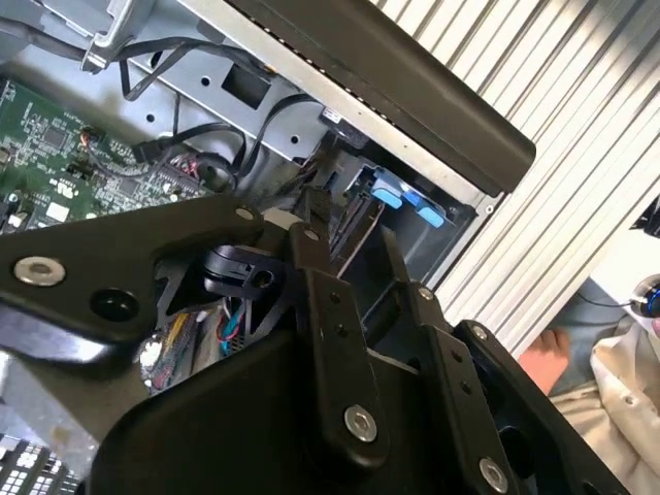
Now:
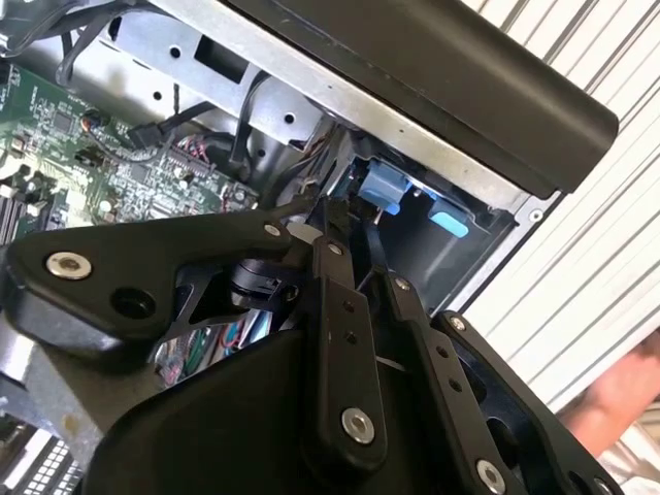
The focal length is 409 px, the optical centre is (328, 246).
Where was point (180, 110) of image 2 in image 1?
[179, 131]
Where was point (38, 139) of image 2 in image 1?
[25, 152]
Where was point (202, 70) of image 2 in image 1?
[226, 97]
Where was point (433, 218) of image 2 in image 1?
[419, 212]
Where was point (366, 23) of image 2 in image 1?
[388, 72]
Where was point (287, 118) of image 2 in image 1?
[293, 139]
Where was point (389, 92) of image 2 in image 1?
[399, 119]
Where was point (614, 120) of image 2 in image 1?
[533, 146]
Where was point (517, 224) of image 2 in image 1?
[477, 215]
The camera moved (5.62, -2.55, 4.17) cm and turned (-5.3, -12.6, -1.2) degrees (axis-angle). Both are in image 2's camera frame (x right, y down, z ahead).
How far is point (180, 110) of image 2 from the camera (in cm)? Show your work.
Match in image 1: (179, 131)
Lens distortion: small
Corrected for the turn = (179, 131) rotated by (5.3, 12.6, 1.2) degrees = (275, 94)
Parallax in x = 275 - 180 = 95 px
Pixels from centre = 275 - 328 = -53 px
Depth = (focal length * move right - pixels from centre * move ahead) / parallax = (409 * 5.62 - (-53) * 4.17) / 95 = (2298.58 - (-221.01)) / 95 = 2519.59 / 95 = 26.5 cm
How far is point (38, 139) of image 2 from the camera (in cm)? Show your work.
Match in image 1: (25, 152)
Lens distortion: small
Corrected for the turn = (25, 152) rotated by (5.3, 12.6, 1.2) degrees = (143, 120)
Parallax in x = 143 - 38 = 105 px
Pixels from centre = 143 - 328 = -185 px
Depth = (focal length * move right - pixels from centre * move ahead) / parallax = (409 * 5.62 - (-185) * 4.17) / 105 = (2298.58 - (-771.45)) / 105 = 3070.03 / 105 = 29.2 cm
